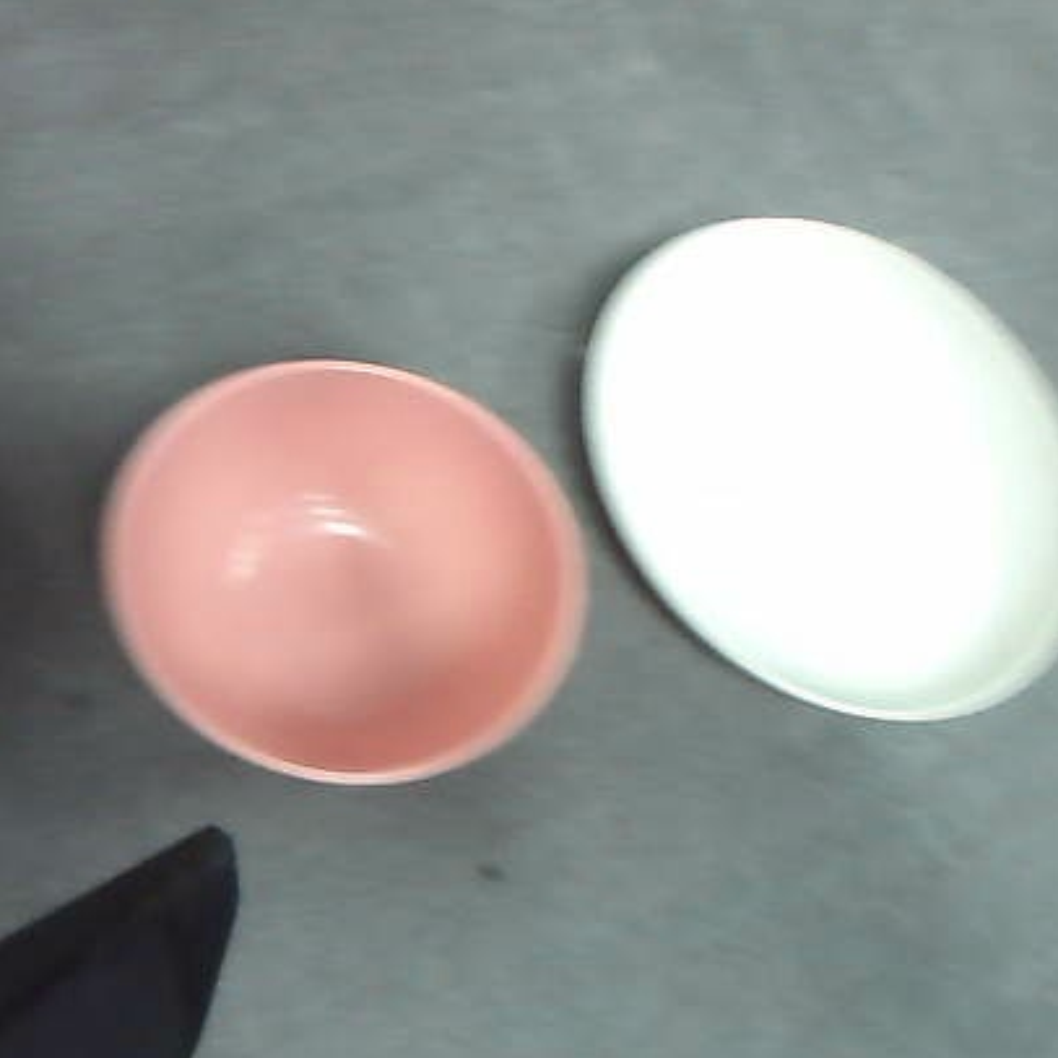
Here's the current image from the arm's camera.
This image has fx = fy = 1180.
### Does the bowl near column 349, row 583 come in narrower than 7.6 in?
yes

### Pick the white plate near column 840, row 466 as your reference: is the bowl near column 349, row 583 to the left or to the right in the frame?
left

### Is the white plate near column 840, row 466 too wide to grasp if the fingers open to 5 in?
yes

